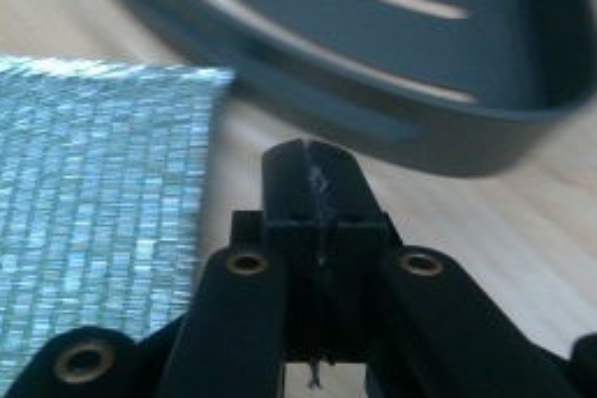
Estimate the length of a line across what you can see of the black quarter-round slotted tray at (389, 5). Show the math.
True size ≈ 14.5 cm
Edge pixels: (153, 30), (593, 30)
Size in pixels = 593 - 153 = 440 px
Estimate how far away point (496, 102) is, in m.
0.183
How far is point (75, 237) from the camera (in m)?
0.155
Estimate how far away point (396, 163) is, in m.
0.169
